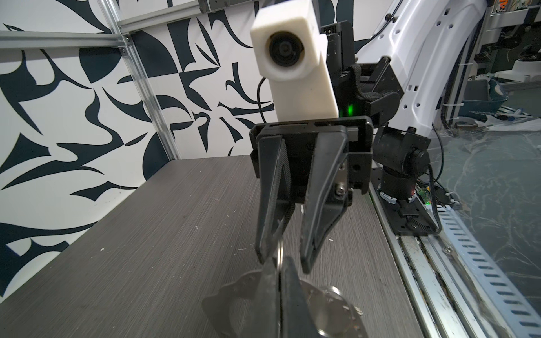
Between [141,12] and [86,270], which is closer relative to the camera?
[86,270]

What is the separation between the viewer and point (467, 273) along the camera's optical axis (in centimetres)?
27.1

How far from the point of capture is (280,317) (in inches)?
2.65

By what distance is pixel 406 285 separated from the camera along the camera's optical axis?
27.6cm

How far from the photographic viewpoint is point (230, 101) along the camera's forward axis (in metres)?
0.70

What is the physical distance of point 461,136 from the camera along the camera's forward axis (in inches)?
22.90

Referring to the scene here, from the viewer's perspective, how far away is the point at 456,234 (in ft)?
1.06

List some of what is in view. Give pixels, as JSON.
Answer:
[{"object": "key ring", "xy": [280, 252]}]

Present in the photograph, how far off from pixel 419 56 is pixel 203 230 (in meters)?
0.51

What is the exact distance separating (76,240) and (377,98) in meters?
0.70

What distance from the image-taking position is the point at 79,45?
509 millimetres

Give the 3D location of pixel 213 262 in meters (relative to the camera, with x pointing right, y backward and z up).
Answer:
(-0.116, -0.351, -0.174)

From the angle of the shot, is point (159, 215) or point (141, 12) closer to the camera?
point (159, 215)

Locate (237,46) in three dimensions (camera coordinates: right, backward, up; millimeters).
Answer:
(-124, -618, 356)

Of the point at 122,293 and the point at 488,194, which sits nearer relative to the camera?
the point at 122,293

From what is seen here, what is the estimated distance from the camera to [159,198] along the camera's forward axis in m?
0.56

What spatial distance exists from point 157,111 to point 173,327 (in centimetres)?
70.2

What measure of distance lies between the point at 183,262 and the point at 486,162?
72.5 centimetres
